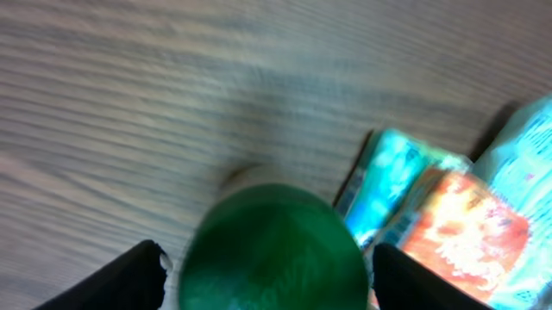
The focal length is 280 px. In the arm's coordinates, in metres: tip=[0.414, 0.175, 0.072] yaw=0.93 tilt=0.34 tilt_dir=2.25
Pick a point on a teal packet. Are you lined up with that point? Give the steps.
Teal packet: pixel (398, 156)
Where the gripper would land: (272, 256)
Error right in the picture ≈ 0.075 m
Error up in the picture ≈ 0.028 m
Picture right, in the arm's axes = (cos(yaw), sin(yaw)) = (cos(0.93), sin(0.93)) = (0.598, 0.802)
Picture up, in the arm's axes = (-sin(yaw), cos(yaw)) = (-0.802, 0.598)
Move = error right × picture right + error up × picture up = 0.075 × (0.598, 0.802) + 0.028 × (-0.802, 0.598) = (0.022, 0.077) m
Goal = tip + move = (0.414, 0.175) + (0.022, 0.077) = (0.436, 0.252) m
Distance to move = √(0.022² + 0.077²) = 0.080 m
Lined up (within 0.02 m)? 0.080 ≥ 0.02, so no
